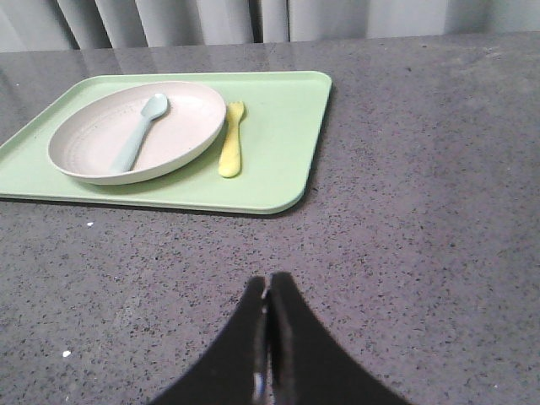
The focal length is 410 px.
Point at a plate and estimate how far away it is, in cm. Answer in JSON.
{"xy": [85, 145], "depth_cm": 48.0}
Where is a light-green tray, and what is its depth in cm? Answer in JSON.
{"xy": [285, 101], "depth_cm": 51.4}
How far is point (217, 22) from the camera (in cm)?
68.4
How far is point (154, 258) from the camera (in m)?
0.344
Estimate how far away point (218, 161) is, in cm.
43.5
